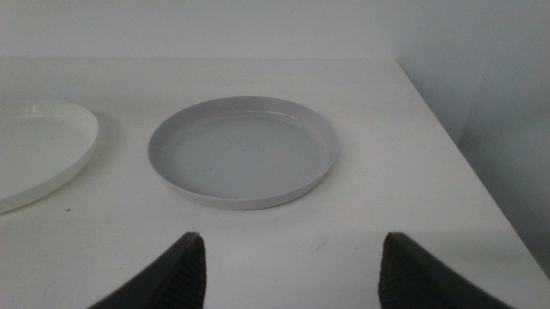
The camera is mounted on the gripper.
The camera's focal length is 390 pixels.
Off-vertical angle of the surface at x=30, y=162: 89°
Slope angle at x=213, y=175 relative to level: 1°
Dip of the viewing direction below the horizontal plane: 36°
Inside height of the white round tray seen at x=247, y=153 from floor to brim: 0.7 inches
